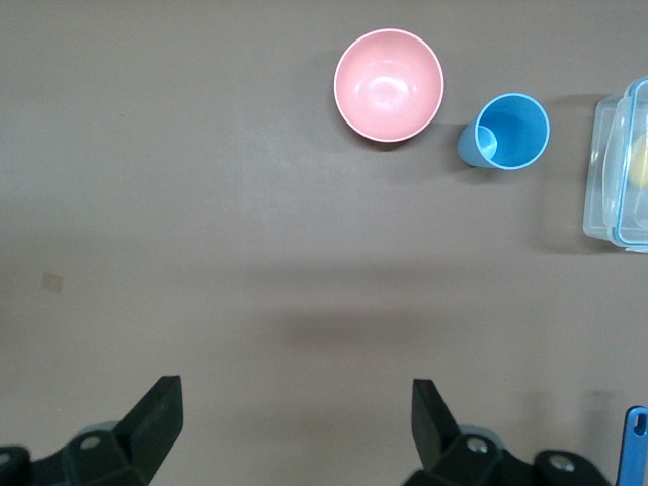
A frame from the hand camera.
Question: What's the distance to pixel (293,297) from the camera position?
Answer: 0.563 metres

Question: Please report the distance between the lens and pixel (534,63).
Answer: 0.528 metres

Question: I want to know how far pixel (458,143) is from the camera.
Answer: 0.532 metres

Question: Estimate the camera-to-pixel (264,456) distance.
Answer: 0.588 metres

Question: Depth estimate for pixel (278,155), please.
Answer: 0.544 metres

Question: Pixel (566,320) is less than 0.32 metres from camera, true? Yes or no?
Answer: no

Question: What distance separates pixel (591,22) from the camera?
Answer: 0.522 metres

